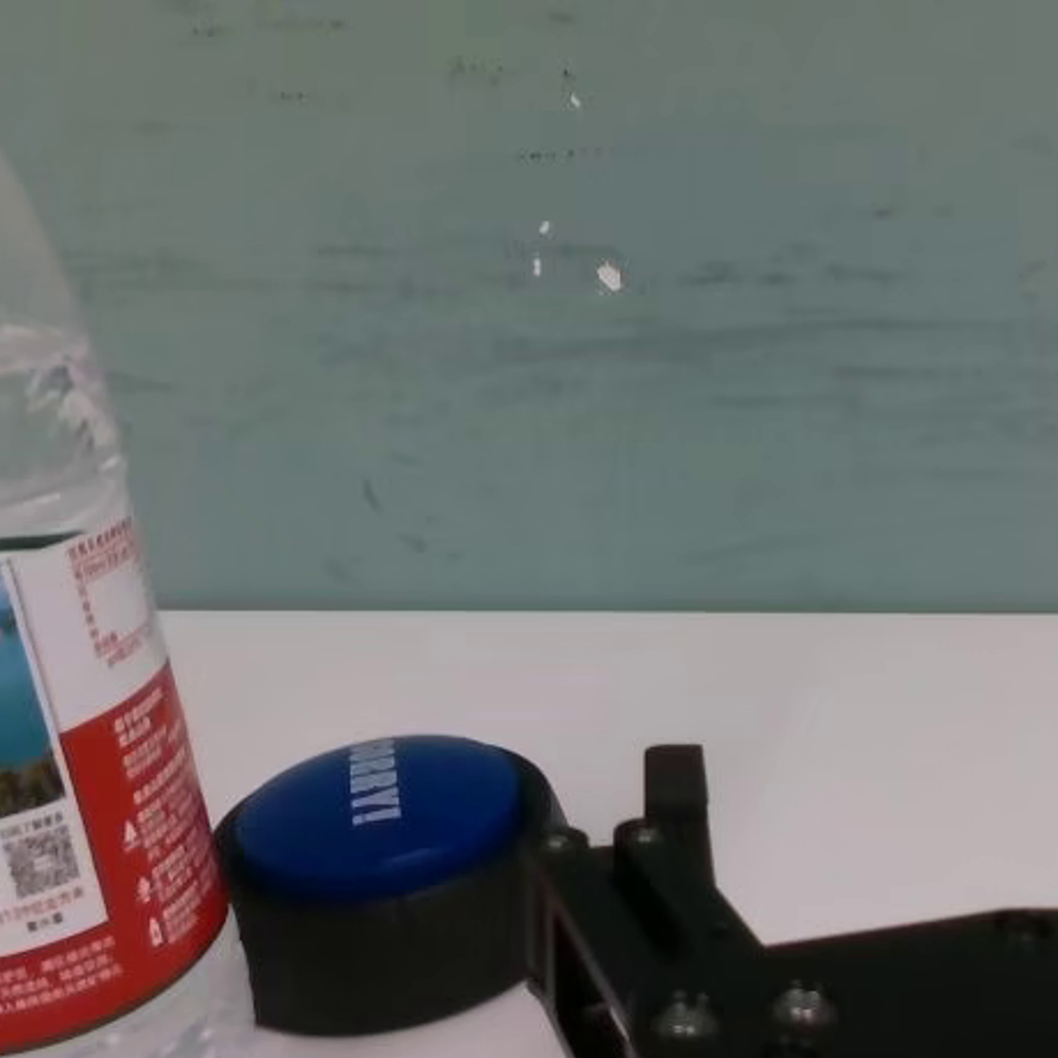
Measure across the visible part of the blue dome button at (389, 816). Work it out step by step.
Real size ≈ 6.4 cm
Endpoints: (233, 839), (520, 798)
Size in pixels = √((520 − 233)² + (839 − 798)²) = 290 px
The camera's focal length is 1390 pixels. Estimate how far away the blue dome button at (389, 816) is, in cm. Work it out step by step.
Distance = focal length × real size ÷ size in pixels = 1390 × 6.4 ÷ 290 = 30.7 cm
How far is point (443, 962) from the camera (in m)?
0.292
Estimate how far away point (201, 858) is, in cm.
26.3
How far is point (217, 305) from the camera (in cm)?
53.2
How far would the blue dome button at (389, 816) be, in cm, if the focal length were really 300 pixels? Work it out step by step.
Distance = focal length × real size ÷ size in pixels = 300 × 6.4 ÷ 290 = 6.6 cm
